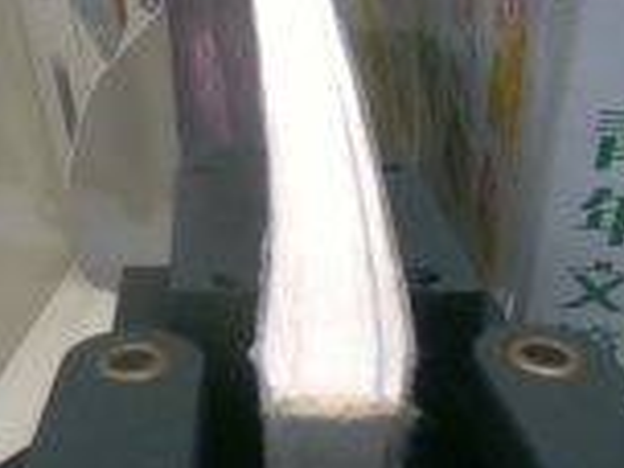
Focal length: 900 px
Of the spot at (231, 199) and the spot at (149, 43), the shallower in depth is the spot at (231, 199).
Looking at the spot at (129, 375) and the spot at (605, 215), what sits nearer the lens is the spot at (129, 375).
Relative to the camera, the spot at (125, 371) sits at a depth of 7.0 centimetres.
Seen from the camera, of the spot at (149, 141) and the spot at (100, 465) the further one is the spot at (149, 141).
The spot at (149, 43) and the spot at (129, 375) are 25.2 centimetres apart.
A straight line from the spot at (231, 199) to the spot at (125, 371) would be 2.7 centimetres long.
